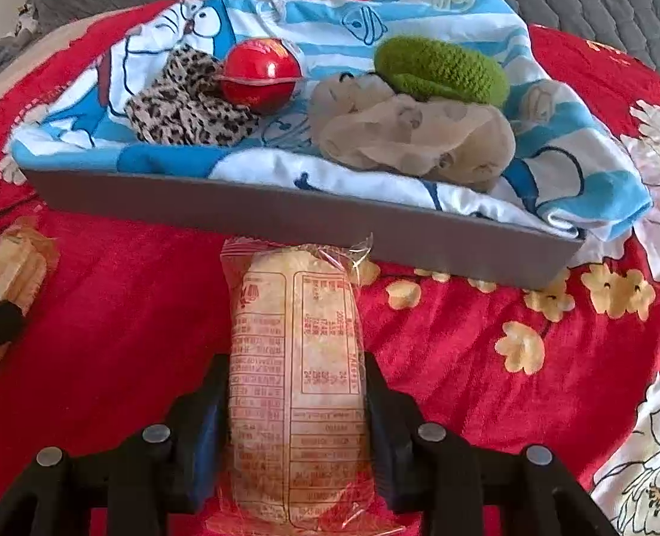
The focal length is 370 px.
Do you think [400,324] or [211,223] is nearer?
[400,324]

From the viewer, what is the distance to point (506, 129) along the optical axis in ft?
0.359

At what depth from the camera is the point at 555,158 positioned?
0.125 m

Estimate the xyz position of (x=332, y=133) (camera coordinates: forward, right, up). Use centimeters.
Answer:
(14.3, 0.2, 5.5)

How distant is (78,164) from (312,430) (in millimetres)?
160

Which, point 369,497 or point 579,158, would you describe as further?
point 579,158

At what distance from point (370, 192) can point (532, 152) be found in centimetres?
7.8

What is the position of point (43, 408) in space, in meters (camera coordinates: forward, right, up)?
(0.118, -0.127, -0.064)

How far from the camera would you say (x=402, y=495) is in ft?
0.205

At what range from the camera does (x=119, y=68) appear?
0.208 meters

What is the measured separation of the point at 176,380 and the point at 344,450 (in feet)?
0.249

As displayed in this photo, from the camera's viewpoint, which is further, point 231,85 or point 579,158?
point 231,85

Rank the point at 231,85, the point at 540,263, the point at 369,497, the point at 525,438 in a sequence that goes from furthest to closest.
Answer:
the point at 231,85 → the point at 540,263 → the point at 525,438 → the point at 369,497

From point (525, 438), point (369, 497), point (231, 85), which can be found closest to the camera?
point (369, 497)

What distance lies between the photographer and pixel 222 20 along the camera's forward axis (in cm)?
26.2

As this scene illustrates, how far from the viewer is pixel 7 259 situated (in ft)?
0.420

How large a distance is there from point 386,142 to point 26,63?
0.601 metres

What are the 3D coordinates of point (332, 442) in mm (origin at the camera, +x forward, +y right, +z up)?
(85, 1, -44)

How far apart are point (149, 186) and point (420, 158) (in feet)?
0.376

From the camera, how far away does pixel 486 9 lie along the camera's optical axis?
0.207 meters

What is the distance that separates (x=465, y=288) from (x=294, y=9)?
0.264m

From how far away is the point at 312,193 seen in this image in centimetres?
13.3

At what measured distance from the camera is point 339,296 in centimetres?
11.0
